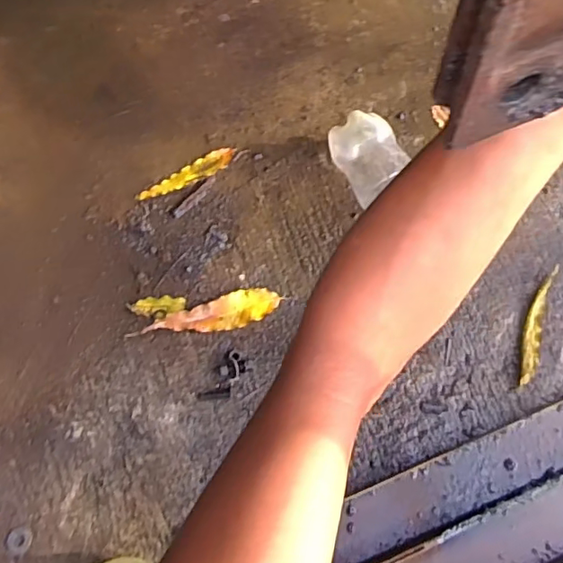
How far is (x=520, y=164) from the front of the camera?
26.1 cm

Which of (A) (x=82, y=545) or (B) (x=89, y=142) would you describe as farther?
(B) (x=89, y=142)

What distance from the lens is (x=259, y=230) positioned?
0.799 meters

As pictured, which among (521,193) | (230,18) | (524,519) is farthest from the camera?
(230,18)

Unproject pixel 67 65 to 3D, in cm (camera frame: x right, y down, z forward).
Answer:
(-36.9, -37.2, 94.2)

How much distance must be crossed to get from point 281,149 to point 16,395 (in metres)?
0.499

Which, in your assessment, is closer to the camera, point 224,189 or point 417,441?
point 417,441

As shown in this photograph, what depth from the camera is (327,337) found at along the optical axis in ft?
1.014

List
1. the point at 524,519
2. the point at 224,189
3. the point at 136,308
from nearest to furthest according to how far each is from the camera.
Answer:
the point at 524,519, the point at 136,308, the point at 224,189

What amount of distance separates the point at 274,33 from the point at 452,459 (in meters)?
0.723

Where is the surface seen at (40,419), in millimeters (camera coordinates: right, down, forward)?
(-296, 169, 700)

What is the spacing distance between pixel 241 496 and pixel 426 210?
16.5 centimetres

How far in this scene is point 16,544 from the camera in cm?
65.9

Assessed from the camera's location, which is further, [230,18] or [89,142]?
[230,18]

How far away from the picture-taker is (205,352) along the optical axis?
73.3cm

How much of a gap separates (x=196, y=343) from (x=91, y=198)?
0.910 ft

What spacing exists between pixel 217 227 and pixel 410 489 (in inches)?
16.72

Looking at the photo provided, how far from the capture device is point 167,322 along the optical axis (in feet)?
2.360

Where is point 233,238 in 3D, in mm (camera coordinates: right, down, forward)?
(-68, -62, 791)

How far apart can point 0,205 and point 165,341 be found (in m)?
0.345

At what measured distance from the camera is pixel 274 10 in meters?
0.955

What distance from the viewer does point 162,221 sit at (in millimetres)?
800

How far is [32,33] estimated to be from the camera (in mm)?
1014
